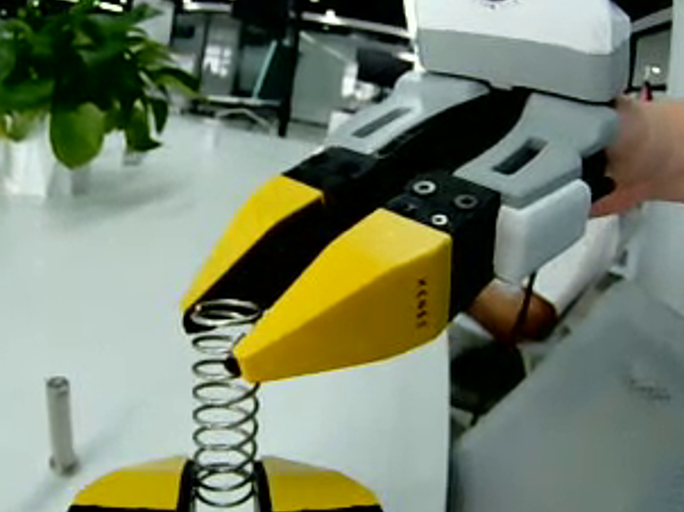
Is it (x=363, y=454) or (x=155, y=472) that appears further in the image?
(x=363, y=454)

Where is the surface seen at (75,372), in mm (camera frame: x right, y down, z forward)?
(-171, 79, 274)

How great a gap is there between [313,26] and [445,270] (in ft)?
20.534

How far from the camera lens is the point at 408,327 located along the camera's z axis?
10.4 cm

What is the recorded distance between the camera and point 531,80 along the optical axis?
0.474 feet

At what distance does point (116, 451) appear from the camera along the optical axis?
8.83 inches

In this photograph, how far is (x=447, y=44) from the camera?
159 millimetres

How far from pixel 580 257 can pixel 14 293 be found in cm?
95.1

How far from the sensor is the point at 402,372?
0.388 m

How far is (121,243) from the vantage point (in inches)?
19.45

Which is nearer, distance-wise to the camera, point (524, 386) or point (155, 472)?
point (155, 472)

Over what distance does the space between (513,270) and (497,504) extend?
0.183 m

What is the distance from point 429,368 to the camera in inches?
16.04

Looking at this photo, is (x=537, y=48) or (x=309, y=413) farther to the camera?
(x=309, y=413)

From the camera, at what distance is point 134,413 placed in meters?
0.258

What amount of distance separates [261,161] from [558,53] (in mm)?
1093

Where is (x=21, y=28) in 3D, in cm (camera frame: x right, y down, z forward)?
(-40.8, -31.5, 48.3)

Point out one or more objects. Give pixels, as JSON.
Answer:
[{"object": "spring", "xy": [223, 413]}]
